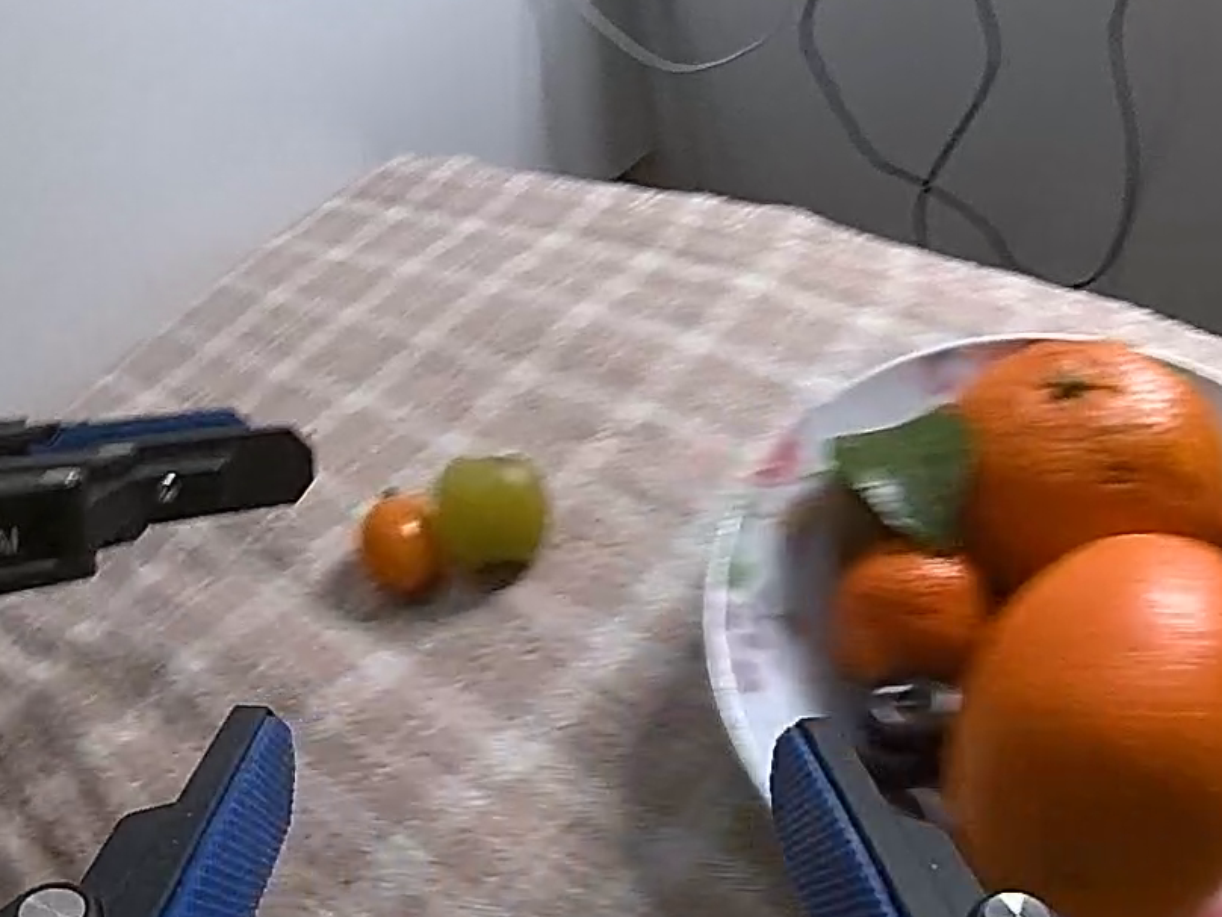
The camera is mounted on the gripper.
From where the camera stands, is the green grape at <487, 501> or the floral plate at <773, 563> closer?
floral plate

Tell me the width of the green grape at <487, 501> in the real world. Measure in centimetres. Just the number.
3.1

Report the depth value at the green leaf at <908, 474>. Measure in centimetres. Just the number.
18.8

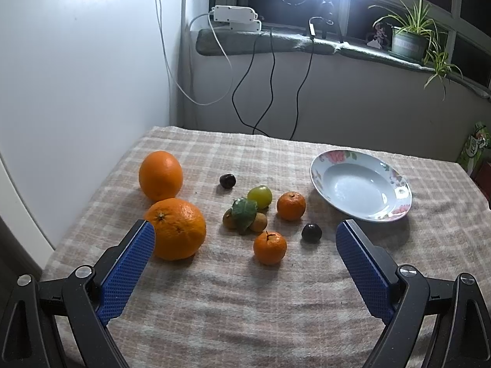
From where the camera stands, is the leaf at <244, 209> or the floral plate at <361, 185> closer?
leaf

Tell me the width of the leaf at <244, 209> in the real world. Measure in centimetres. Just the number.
3.1

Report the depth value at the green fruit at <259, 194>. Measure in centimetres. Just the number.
32.4

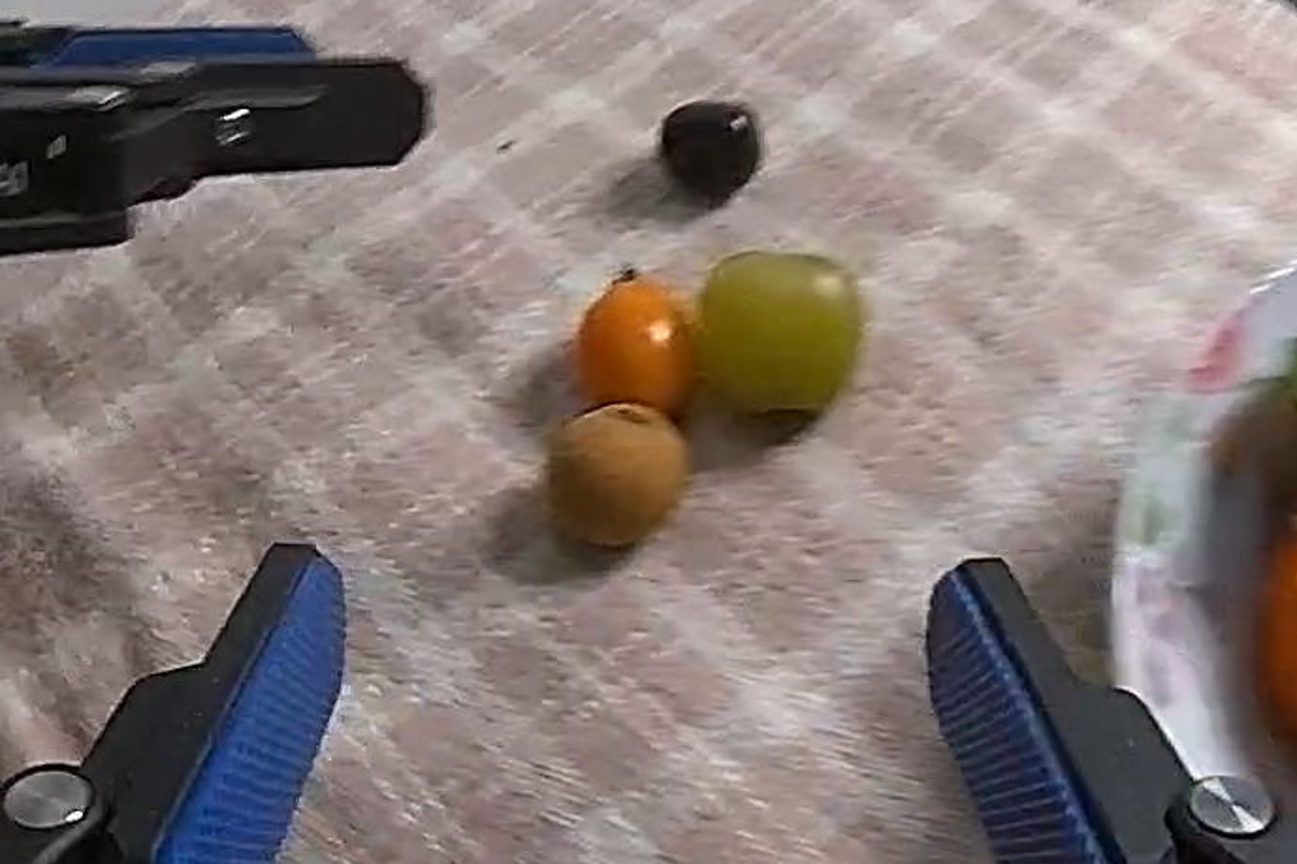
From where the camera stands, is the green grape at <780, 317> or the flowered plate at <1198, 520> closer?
flowered plate

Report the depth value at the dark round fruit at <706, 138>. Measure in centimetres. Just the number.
26.1

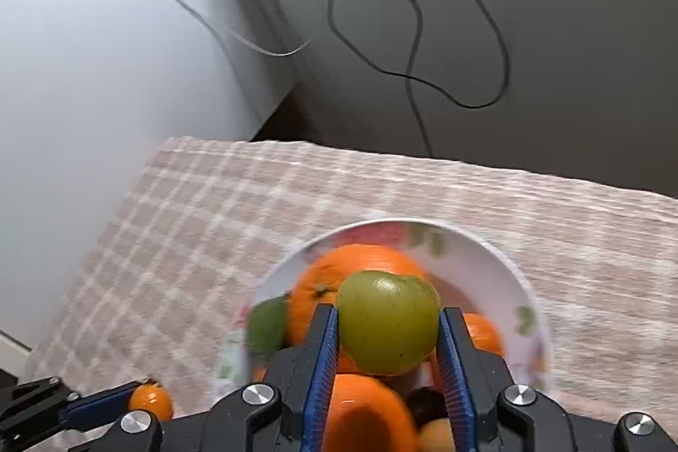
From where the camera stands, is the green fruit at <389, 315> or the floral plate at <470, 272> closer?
green fruit

